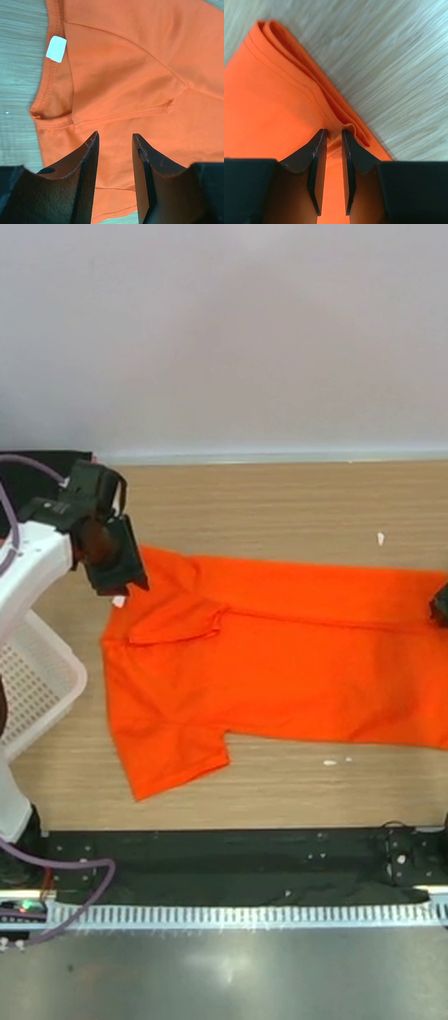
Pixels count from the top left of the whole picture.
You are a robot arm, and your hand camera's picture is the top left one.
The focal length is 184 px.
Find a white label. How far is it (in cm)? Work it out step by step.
Location: (56, 48)
Edges: (53, 60), (60, 37)
Size in pixels = √((60 − 53)² + (60 − 37)²) = 24 px
Physical size ≈ 2.7 cm
Depth = focal length × physical size / size in pixels = 184 × 2.7 / 24 = 20.7 cm
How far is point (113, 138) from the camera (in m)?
0.288
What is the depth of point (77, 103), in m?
0.241
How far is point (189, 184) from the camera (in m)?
0.040
